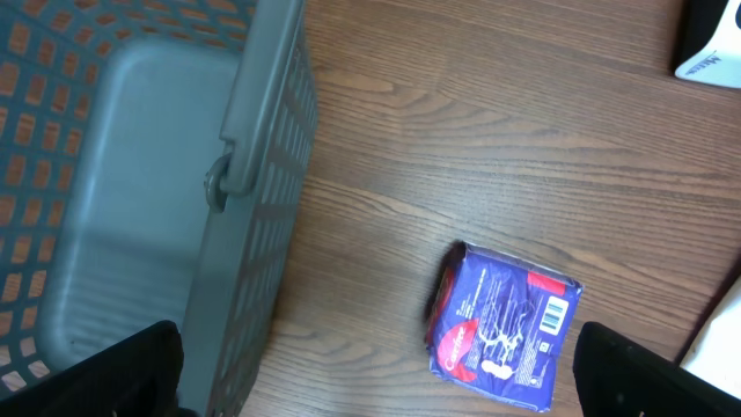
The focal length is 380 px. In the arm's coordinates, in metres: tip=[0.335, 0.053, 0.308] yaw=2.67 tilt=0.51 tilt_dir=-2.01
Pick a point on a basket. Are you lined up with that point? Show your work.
Basket: pixel (158, 94)
Going straight down, the gripper lands at: (374, 255)
Offset right in the picture ≈ -0.244 m
Offset up in the picture ≈ 0.175 m
Picture right, in the arm's axes = (cos(yaw), sin(yaw)) = (cos(2.67), sin(2.67)) = (-0.891, 0.454)
Picture up, in the arm's axes = (-sin(yaw), cos(yaw)) = (-0.454, -0.891)
Move = offset right × picture right + offset up × picture up = -0.244 × (-0.891, 0.454) + 0.175 × (-0.454, -0.891) = (0.138, -0.267) m
Goal = tip + move = (0.335, 0.053) + (0.138, -0.267) = (0.473, -0.214) m
Length of the move = √(0.138² + (-0.267)²) = 0.301 m
Lined up (within 0.02 m)? 0.301 ≥ 0.02, so no
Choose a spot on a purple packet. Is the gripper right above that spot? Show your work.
Purple packet: pixel (505, 302)
Going straight down, the gripper lands at: (374, 255)
Offset right in the picture ≈ 0.122 m
Offset up in the picture ≈ -0.037 m
Picture right, in the arm's axes = (cos(yaw), sin(yaw)) = (cos(2.67), sin(2.67)) = (-0.891, 0.454)
Picture up, in the arm's axes = (-sin(yaw), cos(yaw)) = (-0.454, -0.891)
Move = offset right × picture right + offset up × picture up = 0.122 × (-0.891, 0.454) + (-0.037) × (-0.454, -0.891) = (-0.092, 0.088) m
Goal = tip + move = (0.335, 0.053) + (-0.092, 0.088) = (0.243, 0.141) m
Length of the move = √((-0.092)² + 0.088²) = 0.127 m
Lined up (within 0.02 m)? 0.127 ≥ 0.02, so no
